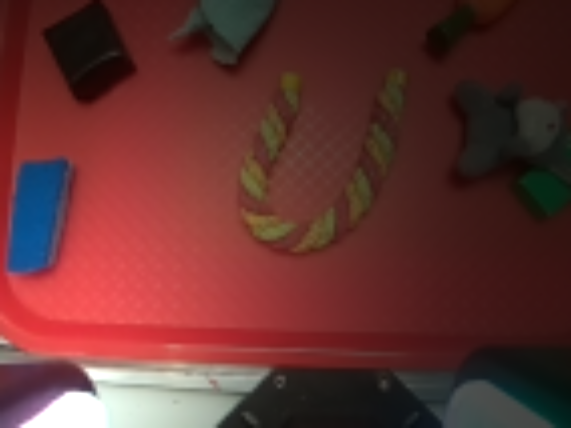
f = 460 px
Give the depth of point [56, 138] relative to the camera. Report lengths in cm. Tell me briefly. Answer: 28.4 centimetres.
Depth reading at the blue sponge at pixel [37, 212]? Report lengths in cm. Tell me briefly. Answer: About 26.4 centimetres.
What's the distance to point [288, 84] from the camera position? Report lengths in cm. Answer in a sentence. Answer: It's roughly 27.4 centimetres from the lens.
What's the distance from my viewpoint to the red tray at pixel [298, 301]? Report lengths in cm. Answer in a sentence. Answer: I'd say 27.4 centimetres.
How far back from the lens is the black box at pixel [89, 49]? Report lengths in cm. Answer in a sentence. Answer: The depth is 26.8 centimetres.
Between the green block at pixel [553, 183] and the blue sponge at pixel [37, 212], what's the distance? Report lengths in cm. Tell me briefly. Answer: Around 30.7 centimetres, point to point.
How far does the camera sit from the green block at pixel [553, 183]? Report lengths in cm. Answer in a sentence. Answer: It's about 27.5 centimetres away.
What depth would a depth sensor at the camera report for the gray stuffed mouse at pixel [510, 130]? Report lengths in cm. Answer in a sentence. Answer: I'd say 26.7 centimetres.
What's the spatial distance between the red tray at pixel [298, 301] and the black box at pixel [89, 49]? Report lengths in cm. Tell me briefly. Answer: About 19.6 centimetres, straight-line.
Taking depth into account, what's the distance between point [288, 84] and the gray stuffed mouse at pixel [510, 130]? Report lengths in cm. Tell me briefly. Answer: Roughly 13.1 centimetres.
